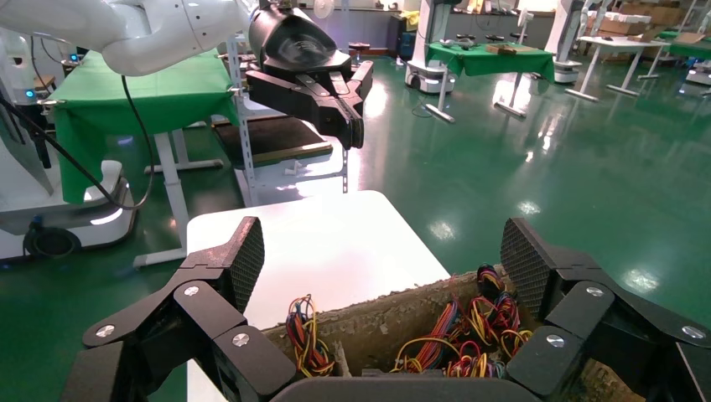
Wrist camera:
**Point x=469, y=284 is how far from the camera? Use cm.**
47.4 cm

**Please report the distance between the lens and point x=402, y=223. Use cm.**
102.8 cm

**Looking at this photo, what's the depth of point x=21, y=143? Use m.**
1.536 m

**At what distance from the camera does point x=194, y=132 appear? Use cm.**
320.6 cm

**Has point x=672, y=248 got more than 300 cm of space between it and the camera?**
No

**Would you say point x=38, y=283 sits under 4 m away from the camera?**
Yes

